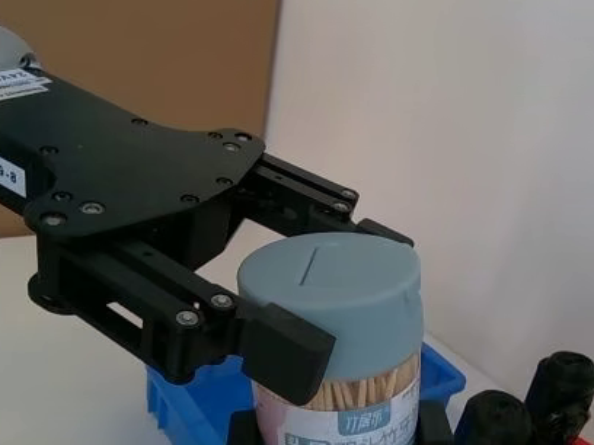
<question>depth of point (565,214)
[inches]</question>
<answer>Approximately 20.8 inches</answer>
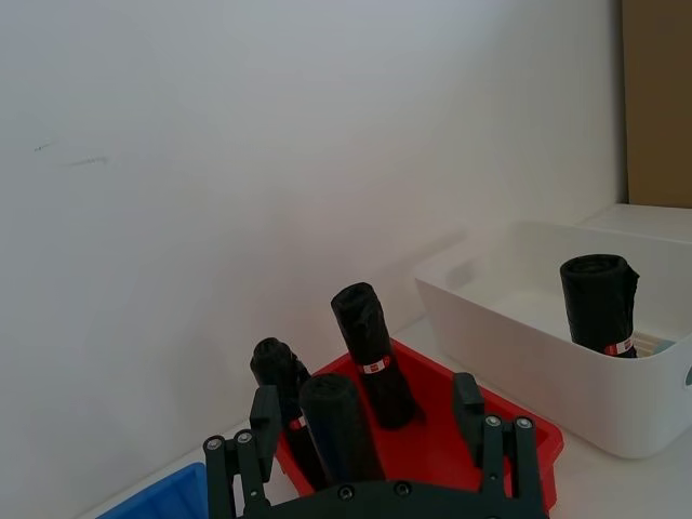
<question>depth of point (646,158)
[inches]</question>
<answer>Approximately 29.3 inches</answer>
